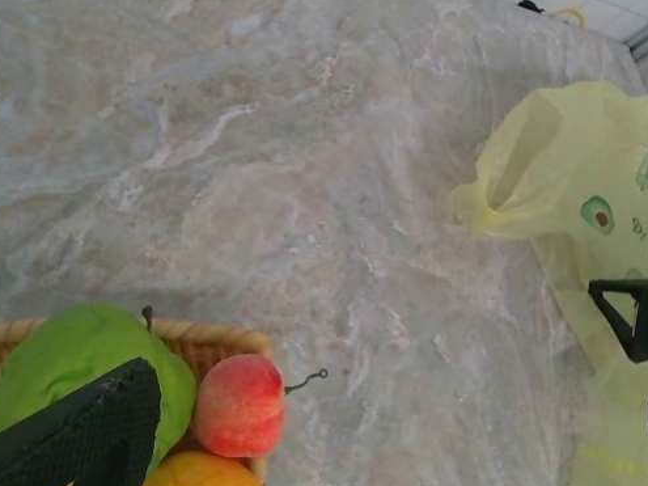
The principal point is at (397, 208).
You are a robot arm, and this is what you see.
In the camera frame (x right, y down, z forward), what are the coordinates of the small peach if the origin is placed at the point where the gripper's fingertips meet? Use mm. (-68, 49, 117)
